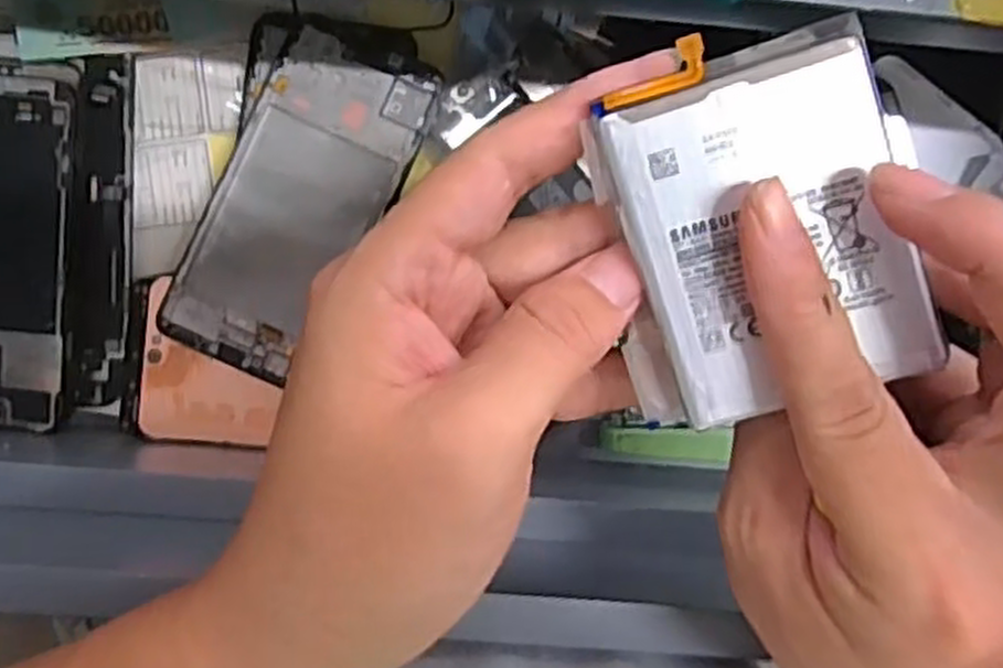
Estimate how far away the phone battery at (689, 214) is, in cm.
21.4
